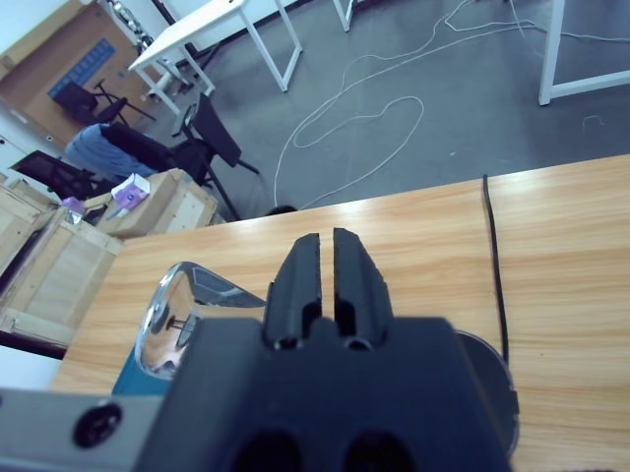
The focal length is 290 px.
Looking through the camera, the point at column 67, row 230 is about 39 in away.
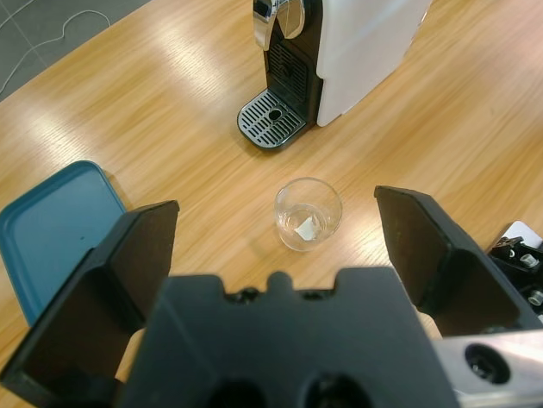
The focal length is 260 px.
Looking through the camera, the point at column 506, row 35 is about 17 in away.
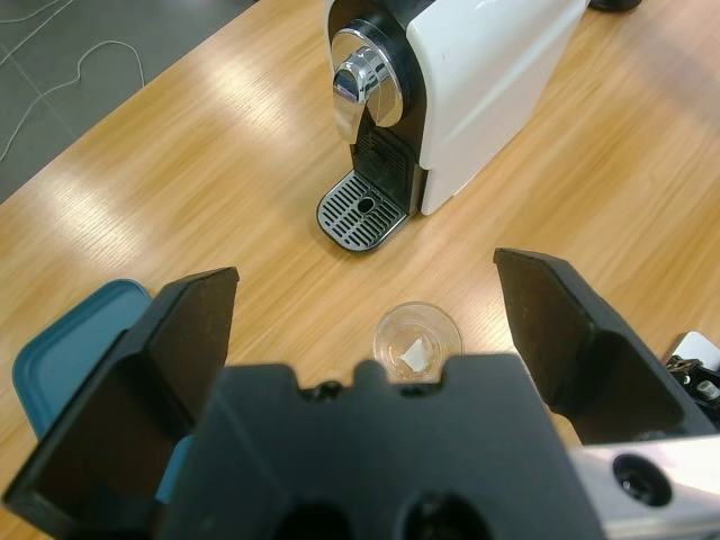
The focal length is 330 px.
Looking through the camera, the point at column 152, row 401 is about 3 in away.
